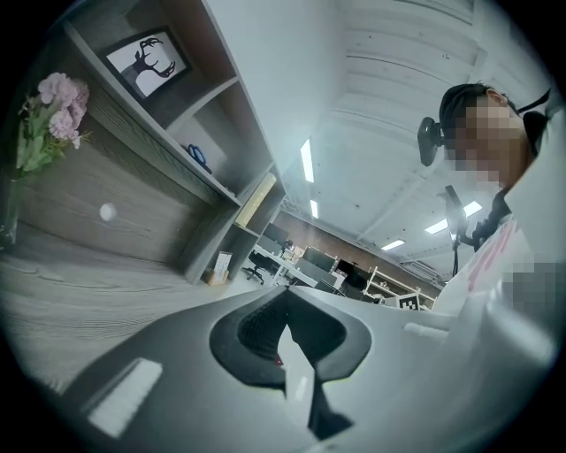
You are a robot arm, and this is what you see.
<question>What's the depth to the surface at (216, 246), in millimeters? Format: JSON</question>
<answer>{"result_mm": 424}</answer>
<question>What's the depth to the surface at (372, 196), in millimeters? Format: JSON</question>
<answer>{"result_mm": 2577}</answer>
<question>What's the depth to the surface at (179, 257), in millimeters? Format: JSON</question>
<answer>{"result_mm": 435}</answer>
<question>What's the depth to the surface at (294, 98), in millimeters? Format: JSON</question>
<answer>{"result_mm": 581}</answer>
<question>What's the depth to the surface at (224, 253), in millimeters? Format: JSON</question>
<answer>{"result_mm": 531}</answer>
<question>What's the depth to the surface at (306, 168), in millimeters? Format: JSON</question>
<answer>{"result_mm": 2334}</answer>
